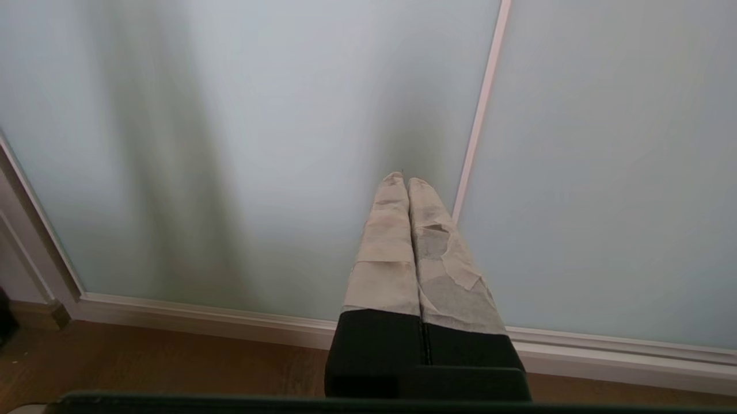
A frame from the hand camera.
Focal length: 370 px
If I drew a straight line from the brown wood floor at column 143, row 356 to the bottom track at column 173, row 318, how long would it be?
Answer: 10.4 cm
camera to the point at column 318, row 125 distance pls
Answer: 60.3 cm
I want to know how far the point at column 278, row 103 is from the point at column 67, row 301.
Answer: 80.3 cm
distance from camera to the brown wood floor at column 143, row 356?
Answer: 88.4 cm
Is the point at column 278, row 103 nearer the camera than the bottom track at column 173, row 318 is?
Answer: yes
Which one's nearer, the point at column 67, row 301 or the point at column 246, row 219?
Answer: the point at column 246, row 219
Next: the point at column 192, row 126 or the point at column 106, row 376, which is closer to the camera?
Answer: the point at column 192, row 126
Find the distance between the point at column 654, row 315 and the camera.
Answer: 78.7 cm
